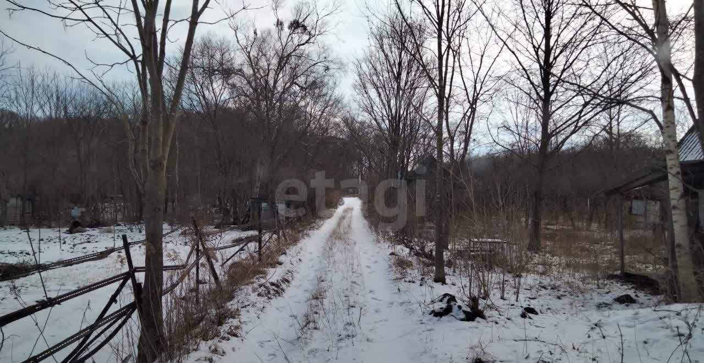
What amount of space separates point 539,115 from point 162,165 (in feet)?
40.8

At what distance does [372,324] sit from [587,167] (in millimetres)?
25757

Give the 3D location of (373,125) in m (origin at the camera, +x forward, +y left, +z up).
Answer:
(18.42, -1.15, 2.95)

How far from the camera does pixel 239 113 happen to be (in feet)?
69.3

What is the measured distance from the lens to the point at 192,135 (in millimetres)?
20938

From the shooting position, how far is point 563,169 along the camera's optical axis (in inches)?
989

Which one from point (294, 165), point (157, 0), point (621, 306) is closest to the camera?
point (157, 0)

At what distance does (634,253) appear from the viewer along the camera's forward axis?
36.4 feet

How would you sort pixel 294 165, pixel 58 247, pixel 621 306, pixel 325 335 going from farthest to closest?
1. pixel 294 165
2. pixel 58 247
3. pixel 621 306
4. pixel 325 335

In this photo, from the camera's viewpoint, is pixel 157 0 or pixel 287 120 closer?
pixel 157 0

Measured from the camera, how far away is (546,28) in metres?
11.4

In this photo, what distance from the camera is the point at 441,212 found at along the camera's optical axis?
6.76 metres

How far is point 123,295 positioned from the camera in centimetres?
638

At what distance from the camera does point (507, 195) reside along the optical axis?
6.55 m

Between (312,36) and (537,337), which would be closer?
(537,337)

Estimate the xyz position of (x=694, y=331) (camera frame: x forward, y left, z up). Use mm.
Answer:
(3277, -3224, -1411)

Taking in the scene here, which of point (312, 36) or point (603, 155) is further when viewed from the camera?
point (603, 155)

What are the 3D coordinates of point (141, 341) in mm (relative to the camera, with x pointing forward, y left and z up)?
(3453, 2093, -1585)

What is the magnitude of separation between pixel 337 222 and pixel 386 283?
15.7 metres

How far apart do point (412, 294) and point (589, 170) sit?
77.5ft

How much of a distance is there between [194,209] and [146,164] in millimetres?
16591

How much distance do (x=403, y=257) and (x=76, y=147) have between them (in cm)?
2598

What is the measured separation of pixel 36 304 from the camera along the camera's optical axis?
8.20 feet
